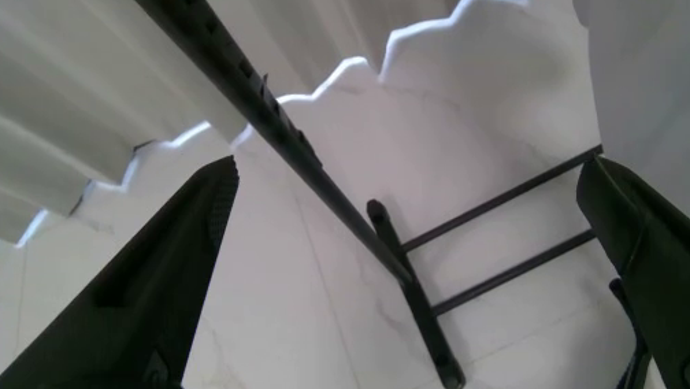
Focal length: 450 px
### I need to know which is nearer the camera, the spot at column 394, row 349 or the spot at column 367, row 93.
spot at column 394, row 349

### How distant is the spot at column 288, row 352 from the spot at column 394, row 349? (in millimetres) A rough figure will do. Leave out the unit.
222

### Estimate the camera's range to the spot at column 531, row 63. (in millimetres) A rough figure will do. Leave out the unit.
1014

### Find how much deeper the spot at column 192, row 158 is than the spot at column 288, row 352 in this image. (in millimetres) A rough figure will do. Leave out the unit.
315

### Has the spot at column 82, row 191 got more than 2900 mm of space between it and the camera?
no

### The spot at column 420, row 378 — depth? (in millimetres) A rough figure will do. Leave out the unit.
803

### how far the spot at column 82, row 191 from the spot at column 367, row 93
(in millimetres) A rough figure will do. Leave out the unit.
807

